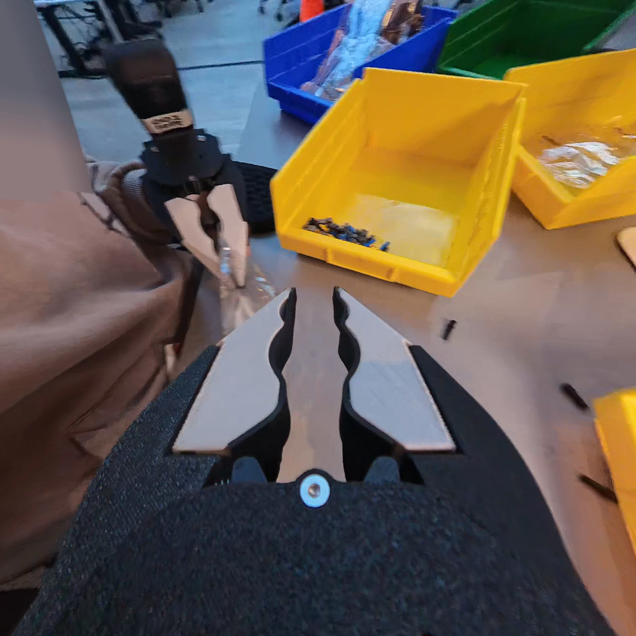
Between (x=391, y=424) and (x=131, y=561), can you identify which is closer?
(x=131, y=561)

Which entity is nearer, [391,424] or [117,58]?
[391,424]

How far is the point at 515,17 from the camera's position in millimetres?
559

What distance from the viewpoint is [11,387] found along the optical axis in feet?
0.592

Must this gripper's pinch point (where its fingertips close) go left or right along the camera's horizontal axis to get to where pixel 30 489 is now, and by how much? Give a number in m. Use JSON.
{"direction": "left", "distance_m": 0.242}

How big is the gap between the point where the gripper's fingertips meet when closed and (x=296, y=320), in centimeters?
15.8

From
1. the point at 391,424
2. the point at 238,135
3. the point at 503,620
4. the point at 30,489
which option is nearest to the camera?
the point at 503,620

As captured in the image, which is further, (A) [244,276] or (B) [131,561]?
(A) [244,276]

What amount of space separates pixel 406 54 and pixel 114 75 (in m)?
0.473

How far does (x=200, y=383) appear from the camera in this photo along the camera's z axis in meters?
0.079

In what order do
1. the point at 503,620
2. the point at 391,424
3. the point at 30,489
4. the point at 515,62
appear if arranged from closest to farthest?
1. the point at 503,620
2. the point at 391,424
3. the point at 30,489
4. the point at 515,62

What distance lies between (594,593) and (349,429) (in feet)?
0.882

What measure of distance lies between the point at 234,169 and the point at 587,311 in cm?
40.2

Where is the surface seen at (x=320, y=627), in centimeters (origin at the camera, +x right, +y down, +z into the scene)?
(0.0, 4.3, 3.7)

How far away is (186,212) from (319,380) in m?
0.207

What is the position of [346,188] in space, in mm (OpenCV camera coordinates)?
(44, -200, 412)

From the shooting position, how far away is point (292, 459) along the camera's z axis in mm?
238

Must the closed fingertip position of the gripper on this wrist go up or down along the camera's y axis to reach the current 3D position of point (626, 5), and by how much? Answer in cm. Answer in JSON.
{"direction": "up", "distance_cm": 52.8}

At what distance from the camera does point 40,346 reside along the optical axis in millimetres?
194

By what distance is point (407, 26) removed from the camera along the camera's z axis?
480mm

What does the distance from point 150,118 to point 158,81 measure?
4.7 centimetres

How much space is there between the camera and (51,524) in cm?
24.0

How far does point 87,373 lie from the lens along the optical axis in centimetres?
23.1

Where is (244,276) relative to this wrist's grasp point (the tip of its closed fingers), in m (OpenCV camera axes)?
(-0.071, -0.026, 0.106)

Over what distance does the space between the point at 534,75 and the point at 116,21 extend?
3.996 metres

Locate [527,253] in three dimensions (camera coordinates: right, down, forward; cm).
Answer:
(26.1, -8.1, 33.3)

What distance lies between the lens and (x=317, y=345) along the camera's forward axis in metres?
0.290
